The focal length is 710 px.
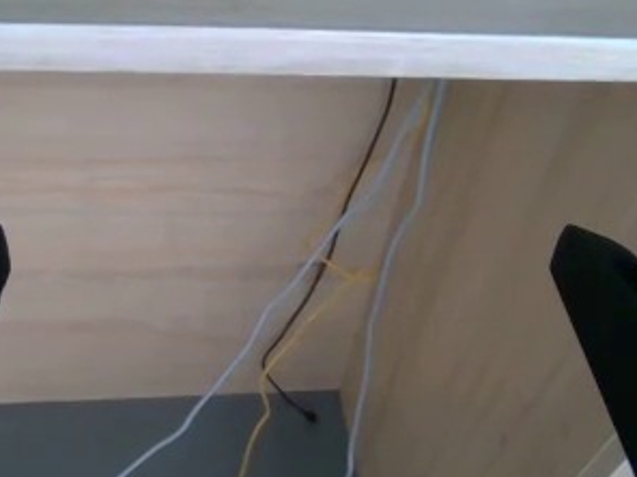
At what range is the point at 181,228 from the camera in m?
0.92

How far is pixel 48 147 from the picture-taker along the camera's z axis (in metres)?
0.79

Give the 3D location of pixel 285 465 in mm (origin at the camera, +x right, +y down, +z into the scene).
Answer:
(-57, 362, 1118)

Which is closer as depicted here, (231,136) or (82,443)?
(231,136)

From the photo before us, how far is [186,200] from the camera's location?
2.908 feet

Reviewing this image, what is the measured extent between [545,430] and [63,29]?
555 millimetres

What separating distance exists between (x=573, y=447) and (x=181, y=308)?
1.918ft

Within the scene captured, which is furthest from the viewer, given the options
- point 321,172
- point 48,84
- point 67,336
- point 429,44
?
point 67,336

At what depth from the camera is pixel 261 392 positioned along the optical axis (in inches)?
46.99

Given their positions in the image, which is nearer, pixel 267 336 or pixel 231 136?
pixel 231 136

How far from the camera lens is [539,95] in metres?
0.65

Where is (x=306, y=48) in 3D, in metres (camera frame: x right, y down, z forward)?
(-0.006, -0.071, 0.273)

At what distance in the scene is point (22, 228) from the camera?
0.88 m

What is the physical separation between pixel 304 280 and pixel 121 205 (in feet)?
0.93

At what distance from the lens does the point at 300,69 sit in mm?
280

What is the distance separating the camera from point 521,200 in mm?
682

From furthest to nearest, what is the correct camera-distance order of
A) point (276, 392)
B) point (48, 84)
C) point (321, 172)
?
point (276, 392)
point (321, 172)
point (48, 84)

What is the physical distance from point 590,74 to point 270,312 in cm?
79.1

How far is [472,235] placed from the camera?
769 mm

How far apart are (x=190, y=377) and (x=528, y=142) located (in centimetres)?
69.6

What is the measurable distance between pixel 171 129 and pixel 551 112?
402 mm

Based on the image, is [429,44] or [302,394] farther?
[302,394]

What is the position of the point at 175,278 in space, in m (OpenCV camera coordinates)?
(-0.203, 0.057, 0.979)
